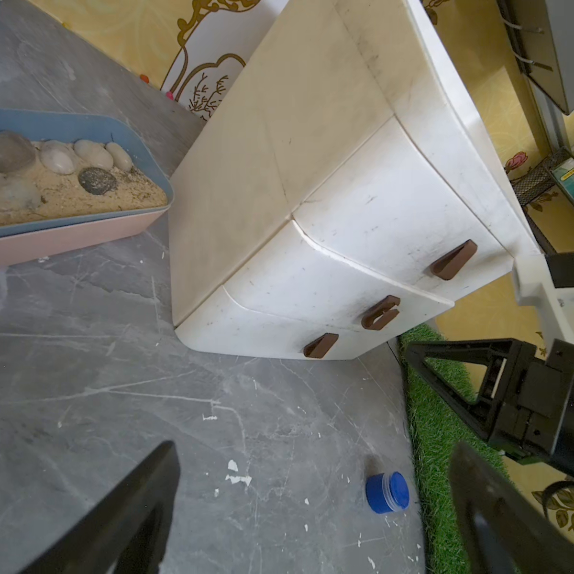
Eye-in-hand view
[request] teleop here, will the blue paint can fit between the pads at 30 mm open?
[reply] Nope.
